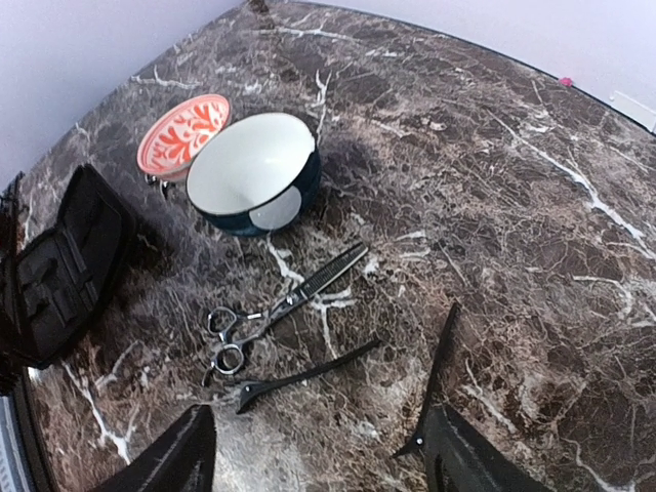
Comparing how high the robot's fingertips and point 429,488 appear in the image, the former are higher.
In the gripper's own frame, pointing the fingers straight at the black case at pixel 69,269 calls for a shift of 0.300 meters to the left and 0.086 meters down.
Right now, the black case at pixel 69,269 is 0.393 meters from the gripper tips.
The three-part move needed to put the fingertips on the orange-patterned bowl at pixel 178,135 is 0.166 meters to the left, 0.042 meters up and 0.334 meters forward.
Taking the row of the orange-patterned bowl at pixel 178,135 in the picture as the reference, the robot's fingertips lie below it.
